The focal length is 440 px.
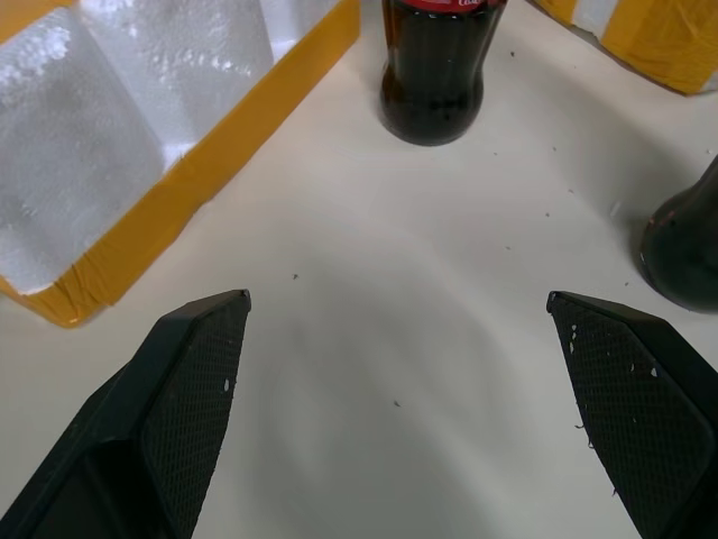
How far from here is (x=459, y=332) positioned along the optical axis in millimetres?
189

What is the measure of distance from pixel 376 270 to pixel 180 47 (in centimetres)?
12.6

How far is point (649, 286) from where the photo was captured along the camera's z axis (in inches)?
7.87

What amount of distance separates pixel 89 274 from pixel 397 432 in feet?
0.474

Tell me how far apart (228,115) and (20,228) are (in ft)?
0.328

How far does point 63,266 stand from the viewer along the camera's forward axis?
0.176 meters

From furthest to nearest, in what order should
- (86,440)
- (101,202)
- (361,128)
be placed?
(361,128), (101,202), (86,440)

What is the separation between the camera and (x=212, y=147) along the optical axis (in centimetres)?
21.2

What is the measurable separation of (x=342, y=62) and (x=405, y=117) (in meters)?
0.080

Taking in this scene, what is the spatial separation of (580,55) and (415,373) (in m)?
0.234

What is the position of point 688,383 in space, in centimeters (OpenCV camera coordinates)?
(4.8, 1.6, 6.3)

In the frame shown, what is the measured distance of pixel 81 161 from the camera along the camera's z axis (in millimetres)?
164

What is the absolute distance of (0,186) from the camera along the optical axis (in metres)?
0.144

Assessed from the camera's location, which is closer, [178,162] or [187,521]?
[187,521]

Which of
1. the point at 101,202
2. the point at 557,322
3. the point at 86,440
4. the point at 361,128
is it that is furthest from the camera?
the point at 361,128

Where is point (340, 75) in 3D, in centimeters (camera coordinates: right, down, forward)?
(-1.2, -12.2, 27.4)

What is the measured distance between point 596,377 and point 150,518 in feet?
0.261

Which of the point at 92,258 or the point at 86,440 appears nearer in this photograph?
the point at 86,440

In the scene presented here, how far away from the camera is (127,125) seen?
175mm

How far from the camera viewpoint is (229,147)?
222mm

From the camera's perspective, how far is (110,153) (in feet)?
0.567

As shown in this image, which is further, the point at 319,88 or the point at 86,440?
the point at 319,88

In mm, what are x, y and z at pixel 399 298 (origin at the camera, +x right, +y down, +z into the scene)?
(18, 12, 198)
